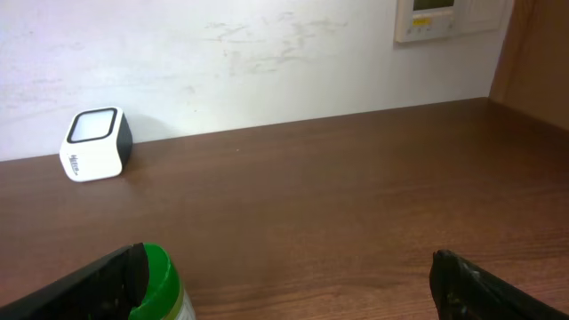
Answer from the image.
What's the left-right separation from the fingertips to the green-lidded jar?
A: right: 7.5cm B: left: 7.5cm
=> B
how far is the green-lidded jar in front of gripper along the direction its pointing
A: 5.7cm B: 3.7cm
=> A
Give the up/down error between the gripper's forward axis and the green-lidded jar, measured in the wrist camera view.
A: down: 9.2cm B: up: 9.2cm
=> A
